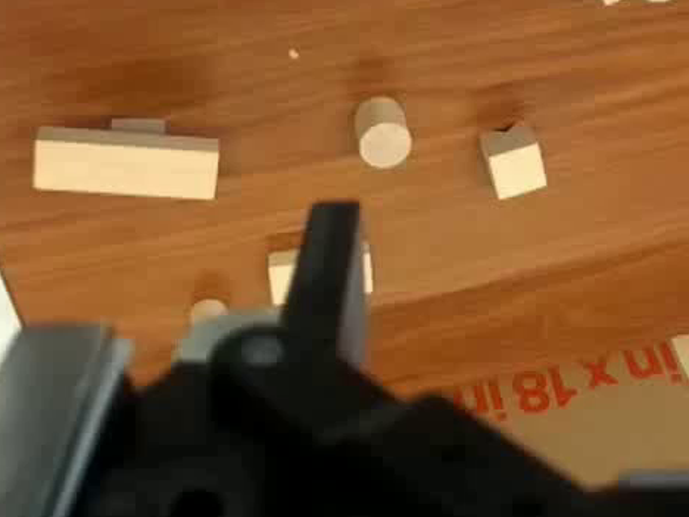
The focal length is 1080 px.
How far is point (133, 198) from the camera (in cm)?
62.0
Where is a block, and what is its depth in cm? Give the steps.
Location: (87, 161)
Endpoints: (34, 157), (217, 168)
Apparent span = √((217 - 34)² + (168 - 157)²) = 183 px
Physical span ≈ 9.1 cm
Depth = focal length × physical span / apparent span = 1080 × 9.1 / 183 = 53.7 cm
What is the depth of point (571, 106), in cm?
64.4
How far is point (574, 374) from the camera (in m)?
0.748
